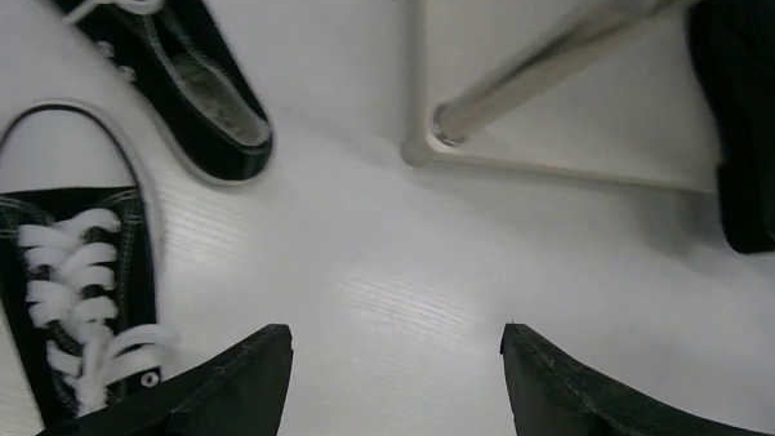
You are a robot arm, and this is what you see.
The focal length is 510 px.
Which side border of the image, right or left, has less space between it and the black loafer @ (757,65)? -> Right.
Measuring x from the photo's centre, increasing to the left, is the sneaker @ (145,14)'s horizontal error positive or negative? -> Positive.
In a per-half count of items, which half's total, left or right, does the black loafer not add to? -> Left.
To make the black loafer as far from the camera as the sneaker, which way would the black loafer need to move, away from the camera or toward the camera? -> Toward the camera.
If a flash went off at the camera, which object would its light reach last, the sneaker or the black loafer? -> The black loafer.
